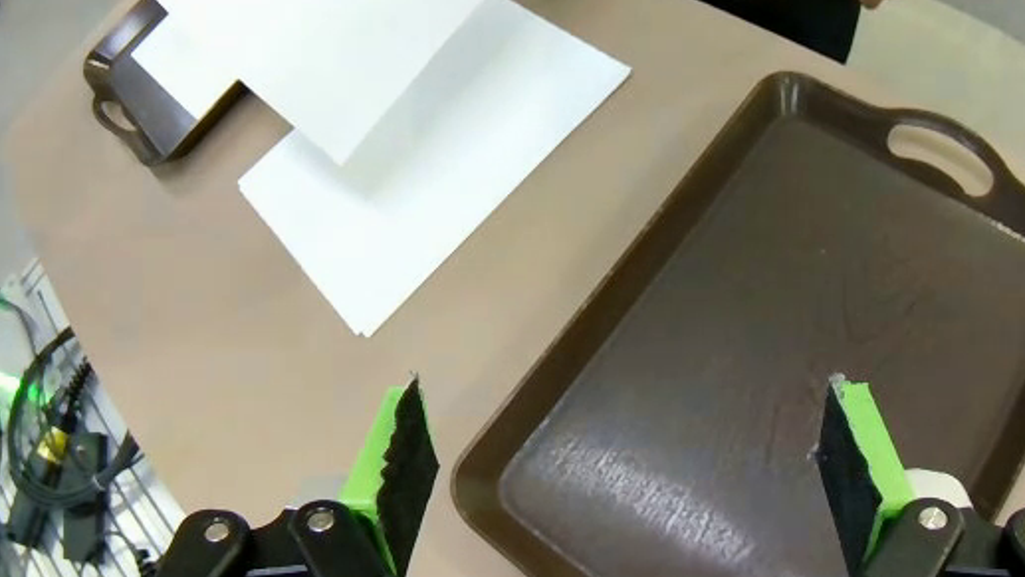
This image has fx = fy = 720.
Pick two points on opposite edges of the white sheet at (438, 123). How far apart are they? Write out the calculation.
True span: about 30.6 cm
Opposite edges: (300, 262), (542, 20)
Span in the image = sqrt((542 - 300)^2 + (262 - 20)^2) = 342 px
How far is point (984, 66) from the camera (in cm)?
148.6
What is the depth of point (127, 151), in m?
0.697
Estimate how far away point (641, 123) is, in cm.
56.0
